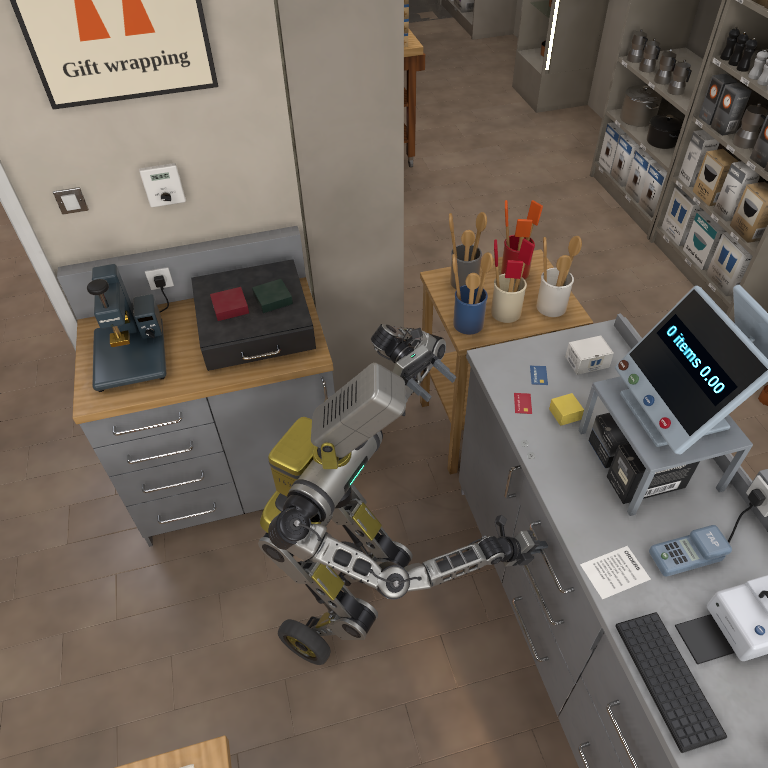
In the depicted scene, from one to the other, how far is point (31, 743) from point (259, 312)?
1700 millimetres

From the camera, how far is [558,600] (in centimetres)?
204.2

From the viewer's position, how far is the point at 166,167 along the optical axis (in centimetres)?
222.0

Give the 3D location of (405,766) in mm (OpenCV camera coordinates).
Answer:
(73, 1293, 2289)

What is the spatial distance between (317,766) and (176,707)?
0.554 metres

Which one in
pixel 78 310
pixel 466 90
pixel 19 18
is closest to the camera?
pixel 19 18

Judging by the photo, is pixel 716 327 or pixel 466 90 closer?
pixel 716 327

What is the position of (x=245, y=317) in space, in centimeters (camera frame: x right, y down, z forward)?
(-47.6, -22.8, 232.6)

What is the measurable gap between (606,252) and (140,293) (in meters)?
2.865

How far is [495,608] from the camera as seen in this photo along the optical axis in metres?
2.655

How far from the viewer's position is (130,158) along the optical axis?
2.190 metres

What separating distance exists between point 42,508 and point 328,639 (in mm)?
1436

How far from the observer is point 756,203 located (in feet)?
10.964

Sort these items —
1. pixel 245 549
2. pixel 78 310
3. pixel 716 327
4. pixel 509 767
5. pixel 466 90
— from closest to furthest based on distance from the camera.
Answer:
pixel 716 327, pixel 509 767, pixel 78 310, pixel 245 549, pixel 466 90

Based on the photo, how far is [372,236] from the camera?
8.756ft

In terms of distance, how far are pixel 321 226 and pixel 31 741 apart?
6.916 feet

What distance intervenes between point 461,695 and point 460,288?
1.473m

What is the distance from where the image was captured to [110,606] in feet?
8.838

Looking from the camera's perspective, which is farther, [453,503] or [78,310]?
[453,503]

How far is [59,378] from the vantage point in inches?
139.63

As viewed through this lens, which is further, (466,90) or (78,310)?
(466,90)

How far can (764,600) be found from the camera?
1.623 meters

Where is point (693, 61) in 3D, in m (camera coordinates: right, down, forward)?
(1.869, -1.948, 4.089)
